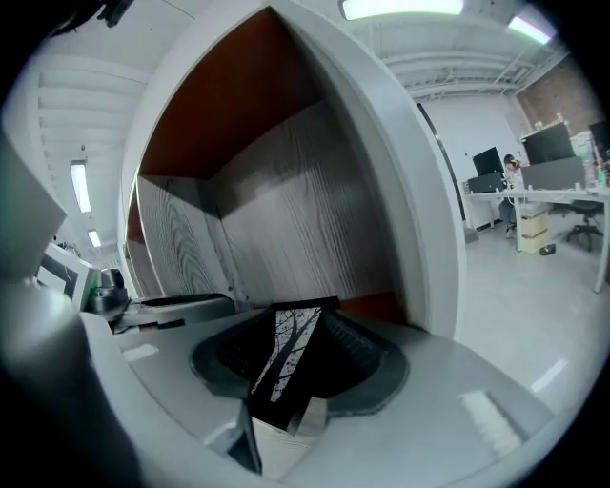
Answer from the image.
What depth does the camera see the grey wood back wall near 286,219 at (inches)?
7.7 inches
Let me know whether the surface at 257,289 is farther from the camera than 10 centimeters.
yes
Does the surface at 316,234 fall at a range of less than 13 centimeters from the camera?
no
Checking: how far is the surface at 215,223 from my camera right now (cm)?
23.4 centimeters
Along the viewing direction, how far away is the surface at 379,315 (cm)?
13.5 centimeters
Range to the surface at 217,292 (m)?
0.201 meters
